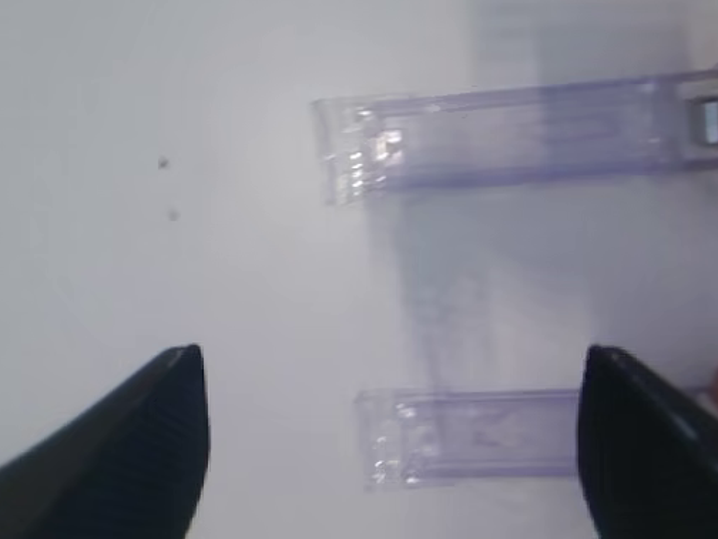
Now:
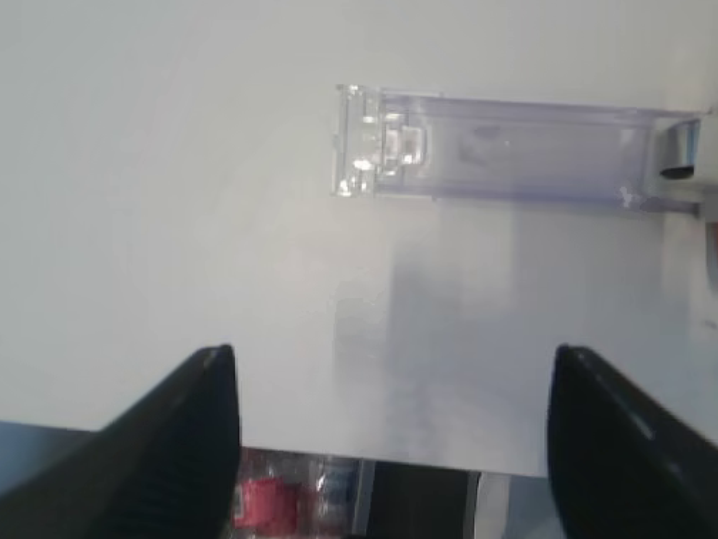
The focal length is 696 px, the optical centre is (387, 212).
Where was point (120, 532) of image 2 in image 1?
on the gripper
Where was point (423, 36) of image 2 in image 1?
[420, 344]
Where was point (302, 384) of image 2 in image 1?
out of view
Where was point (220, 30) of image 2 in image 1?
[239, 359]
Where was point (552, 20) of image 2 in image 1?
[535, 320]
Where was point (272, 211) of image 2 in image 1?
[312, 505]
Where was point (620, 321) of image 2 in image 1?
out of view
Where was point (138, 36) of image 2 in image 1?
hidden
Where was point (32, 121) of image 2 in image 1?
hidden
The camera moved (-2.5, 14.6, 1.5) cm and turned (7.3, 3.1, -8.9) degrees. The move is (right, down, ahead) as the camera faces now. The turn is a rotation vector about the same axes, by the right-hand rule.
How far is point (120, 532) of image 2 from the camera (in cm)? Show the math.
In image 1: it moves with the camera, so can't triangulate
Depth ≈ 7.1 cm
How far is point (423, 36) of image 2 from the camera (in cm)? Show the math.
In image 1: (420, 344)
Lens distortion: small
Without the rotation = (420, 344) rotated by (-7.3, -3.1, 8.9) degrees = (354, 439)
Disparity in y = 439 - 36 = 403 px
Pixels from centre = 439 - 212 = 227 px
Depth = (focal length · move down - pixels from centre · move ahead) / disparity = (696 · 14.6 - 227 · 1.5) / 403 = (10161.6 - 340.5) / 403 = 9821.1 / 403 = 24.4 cm
